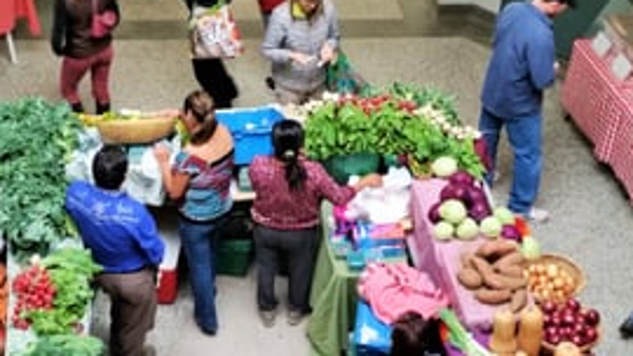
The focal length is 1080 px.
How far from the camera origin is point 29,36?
402 inches

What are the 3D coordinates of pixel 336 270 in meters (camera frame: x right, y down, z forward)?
(0.12, 0.57, 6.67)

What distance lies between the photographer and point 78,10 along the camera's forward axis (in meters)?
8.00

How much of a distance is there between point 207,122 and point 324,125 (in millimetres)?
966

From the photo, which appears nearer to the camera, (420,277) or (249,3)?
(420,277)

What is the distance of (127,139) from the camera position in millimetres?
7387

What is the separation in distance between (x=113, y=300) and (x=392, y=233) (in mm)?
1783

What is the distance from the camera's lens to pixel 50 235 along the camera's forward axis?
6527 millimetres

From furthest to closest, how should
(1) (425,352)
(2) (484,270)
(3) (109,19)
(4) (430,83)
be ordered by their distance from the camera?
1. (4) (430,83)
2. (3) (109,19)
3. (2) (484,270)
4. (1) (425,352)

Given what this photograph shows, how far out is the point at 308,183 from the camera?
6.73 meters

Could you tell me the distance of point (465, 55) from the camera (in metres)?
10.3

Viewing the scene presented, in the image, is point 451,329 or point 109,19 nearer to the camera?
point 451,329

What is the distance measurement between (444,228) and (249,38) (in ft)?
14.5

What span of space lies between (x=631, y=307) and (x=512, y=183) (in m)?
1.39

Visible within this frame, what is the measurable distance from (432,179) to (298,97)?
5.32 feet

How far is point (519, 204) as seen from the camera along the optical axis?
8.38 meters

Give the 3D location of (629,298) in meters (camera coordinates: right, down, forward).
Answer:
(2.24, 0.86, 7.87)

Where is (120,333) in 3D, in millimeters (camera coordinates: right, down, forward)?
(-1216, 966, 6720)

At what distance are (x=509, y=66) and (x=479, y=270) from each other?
1959 millimetres

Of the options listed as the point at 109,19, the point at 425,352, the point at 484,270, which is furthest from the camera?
the point at 109,19

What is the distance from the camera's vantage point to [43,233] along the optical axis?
6.51m

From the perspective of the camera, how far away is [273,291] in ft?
23.9
